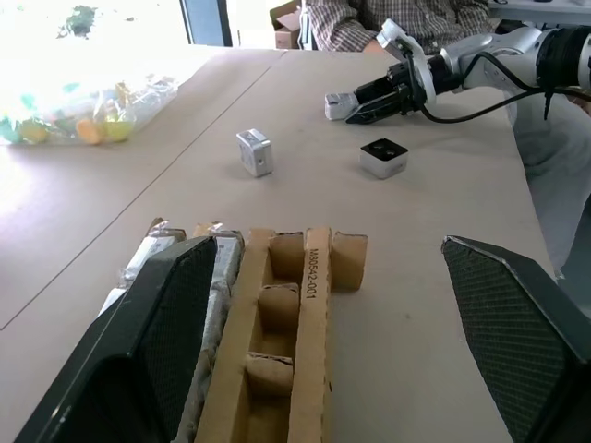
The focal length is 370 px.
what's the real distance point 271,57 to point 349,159 39.7 centimeters.
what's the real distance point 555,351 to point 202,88 62.6 centimeters.
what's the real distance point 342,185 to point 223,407 25.0 centimeters.
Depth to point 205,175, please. 40.3 centimeters.
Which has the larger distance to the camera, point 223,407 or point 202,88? Point 202,88.
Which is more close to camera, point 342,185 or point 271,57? Point 342,185.
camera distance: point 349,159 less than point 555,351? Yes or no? No.
